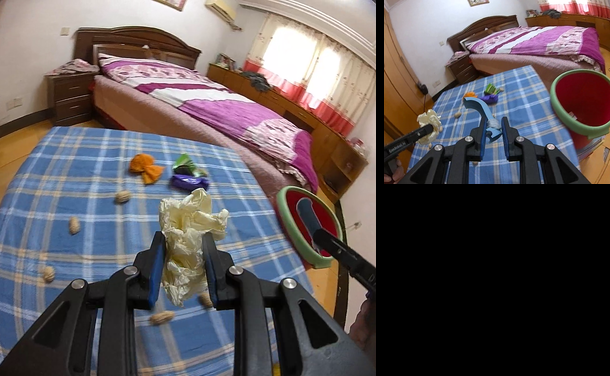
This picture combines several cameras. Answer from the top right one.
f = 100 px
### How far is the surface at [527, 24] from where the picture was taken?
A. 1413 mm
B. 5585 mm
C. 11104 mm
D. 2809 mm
D

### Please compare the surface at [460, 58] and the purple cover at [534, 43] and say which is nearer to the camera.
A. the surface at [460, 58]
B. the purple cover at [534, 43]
B

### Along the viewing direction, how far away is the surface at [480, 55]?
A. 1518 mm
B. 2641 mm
A

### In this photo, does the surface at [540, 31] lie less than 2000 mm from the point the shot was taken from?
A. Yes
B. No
A

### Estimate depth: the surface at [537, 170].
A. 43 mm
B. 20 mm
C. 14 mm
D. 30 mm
A

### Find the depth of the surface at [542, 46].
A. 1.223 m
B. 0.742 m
B

